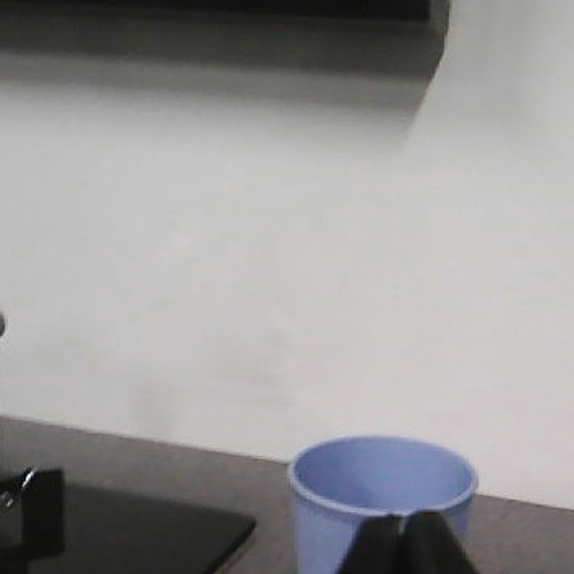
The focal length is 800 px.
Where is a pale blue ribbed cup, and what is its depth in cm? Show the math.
Position in the image: (347, 480)
Edges: (295, 536), (458, 456)
Apparent size = √((458 − 295)² + (536 − 456)²) = 182 px
Real size ≈ 8.5 cm
Depth = focal length × real size ÷ apparent size = 800 × 8.5 ÷ 182 = 37.4 cm
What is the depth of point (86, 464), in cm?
57.8
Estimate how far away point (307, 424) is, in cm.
59.6
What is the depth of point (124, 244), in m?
0.59
